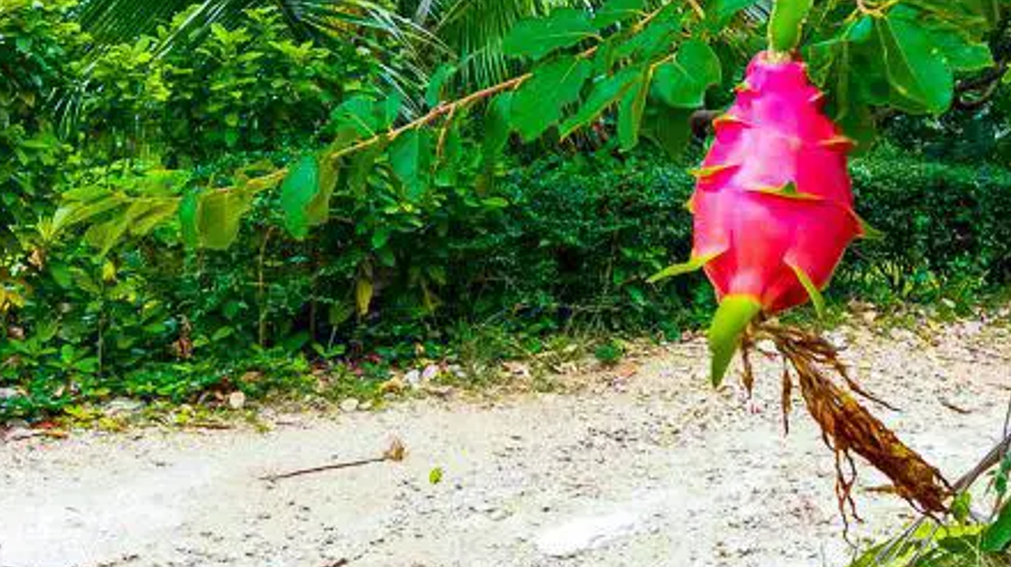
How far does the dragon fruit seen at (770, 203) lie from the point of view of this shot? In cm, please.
It's 86.9 cm away.
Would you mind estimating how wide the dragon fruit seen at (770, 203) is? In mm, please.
Approximately 80 mm.
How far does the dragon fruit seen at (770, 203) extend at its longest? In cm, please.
I'd guess 16.1 cm.
